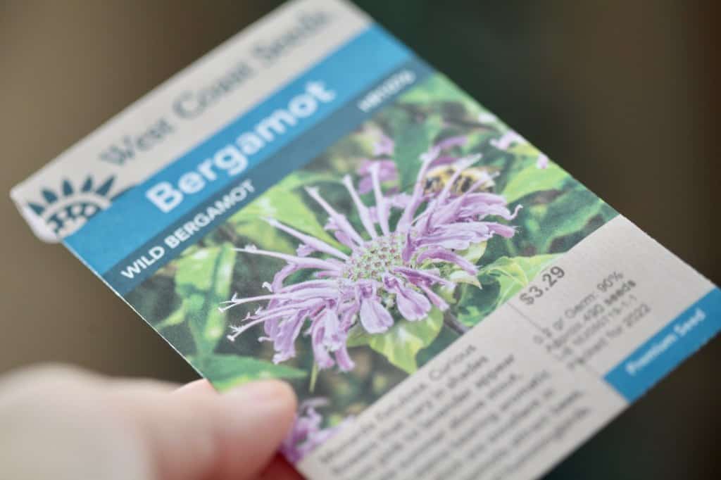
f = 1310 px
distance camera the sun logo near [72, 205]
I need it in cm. 27.6cm
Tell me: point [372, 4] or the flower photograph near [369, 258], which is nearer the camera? The flower photograph near [369, 258]
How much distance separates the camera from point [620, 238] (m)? 0.254m
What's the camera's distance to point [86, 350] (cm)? 29.4cm
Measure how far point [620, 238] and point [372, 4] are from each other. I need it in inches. 4.1in
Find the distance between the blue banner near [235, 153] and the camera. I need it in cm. 28.2cm
